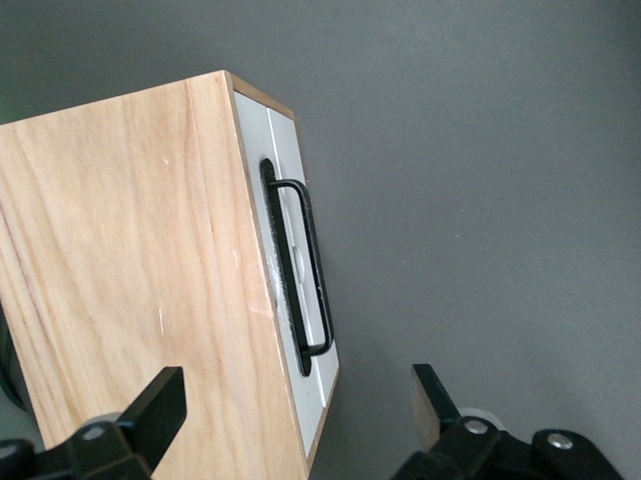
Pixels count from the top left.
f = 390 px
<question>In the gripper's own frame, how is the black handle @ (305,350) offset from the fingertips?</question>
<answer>left by 0.007 metres / down by 0.055 metres / forward by 0.196 metres</answer>
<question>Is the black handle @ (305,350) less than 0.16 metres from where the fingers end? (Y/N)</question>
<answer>N</answer>
